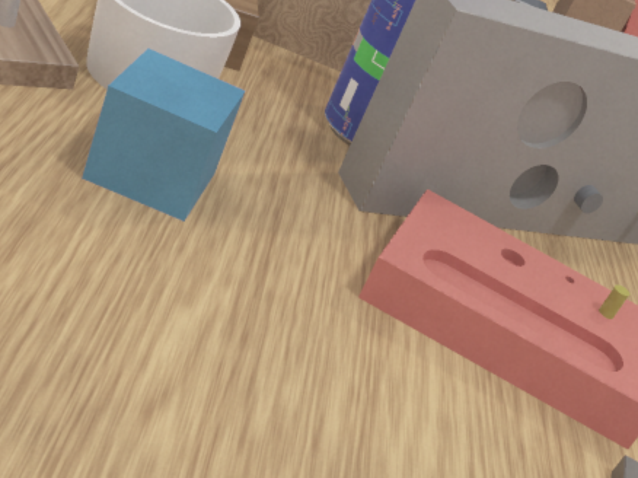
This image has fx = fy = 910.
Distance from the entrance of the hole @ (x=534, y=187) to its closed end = 1.3cm
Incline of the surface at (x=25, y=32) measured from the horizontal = 0°
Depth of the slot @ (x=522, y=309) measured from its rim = 0.6cm
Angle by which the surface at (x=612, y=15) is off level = 90°
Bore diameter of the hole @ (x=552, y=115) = 3.8cm
